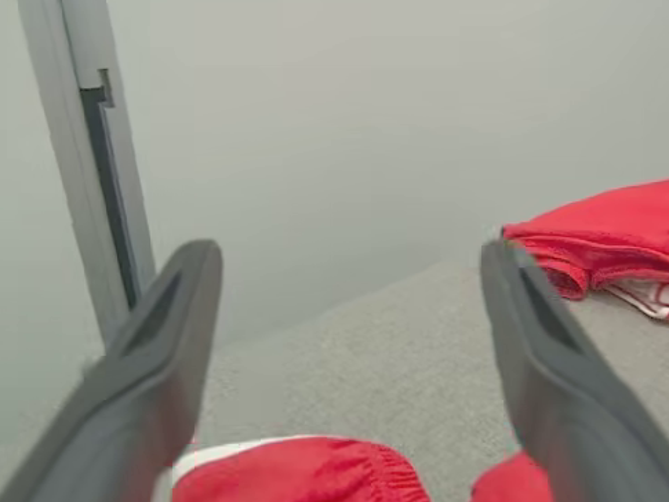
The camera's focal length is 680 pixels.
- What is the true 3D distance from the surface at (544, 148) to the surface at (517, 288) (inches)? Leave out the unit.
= 32.5
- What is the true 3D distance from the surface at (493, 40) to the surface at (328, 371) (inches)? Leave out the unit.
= 20.9
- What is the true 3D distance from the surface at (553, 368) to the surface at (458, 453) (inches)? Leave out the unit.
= 9.5
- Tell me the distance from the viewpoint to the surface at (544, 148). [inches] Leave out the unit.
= 34.1
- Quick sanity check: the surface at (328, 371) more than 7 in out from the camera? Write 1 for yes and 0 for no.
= 1
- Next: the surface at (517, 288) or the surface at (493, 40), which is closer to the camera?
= surface at (517, 288)
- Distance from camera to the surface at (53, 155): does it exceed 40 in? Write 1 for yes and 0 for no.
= 0
